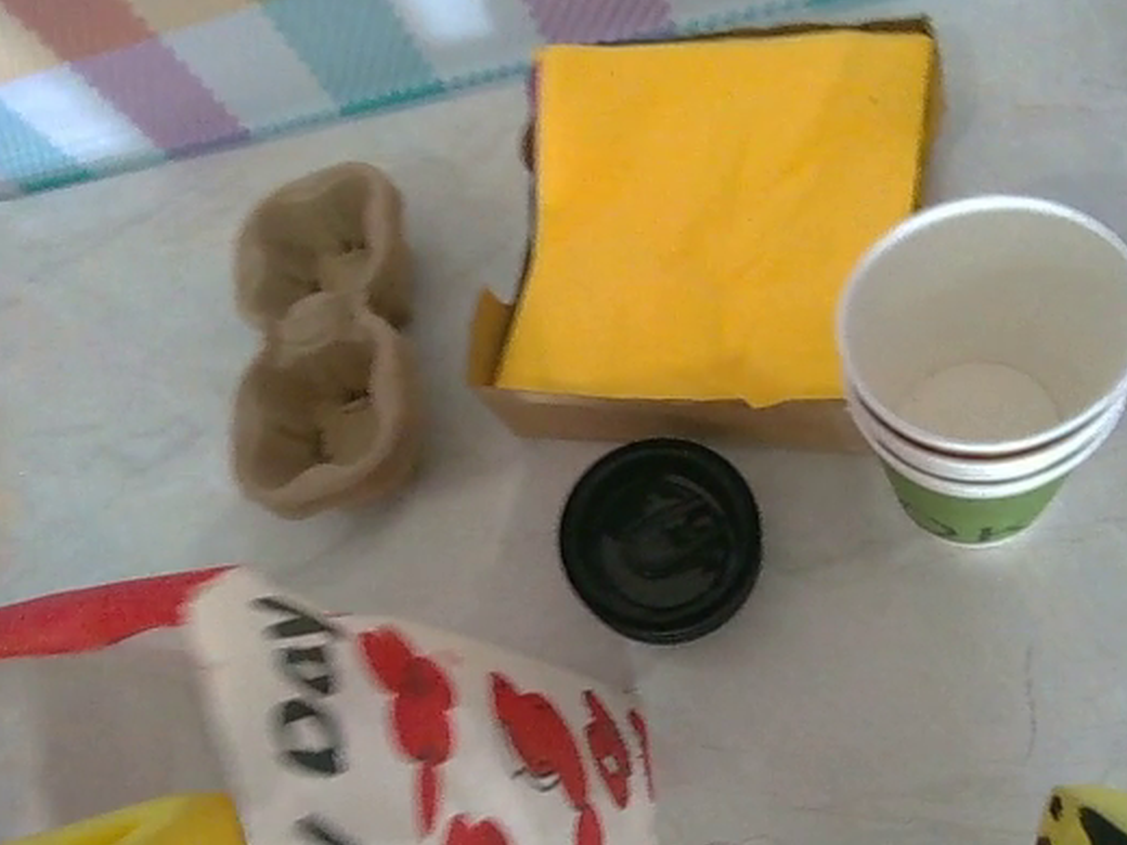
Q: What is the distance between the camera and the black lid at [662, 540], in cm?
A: 39.3 cm
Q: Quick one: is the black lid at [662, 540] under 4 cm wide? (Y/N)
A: N
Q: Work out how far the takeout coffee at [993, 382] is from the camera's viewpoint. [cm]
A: 33.7 cm
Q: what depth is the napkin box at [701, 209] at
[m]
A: 0.434 m
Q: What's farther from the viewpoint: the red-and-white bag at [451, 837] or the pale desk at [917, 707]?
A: the pale desk
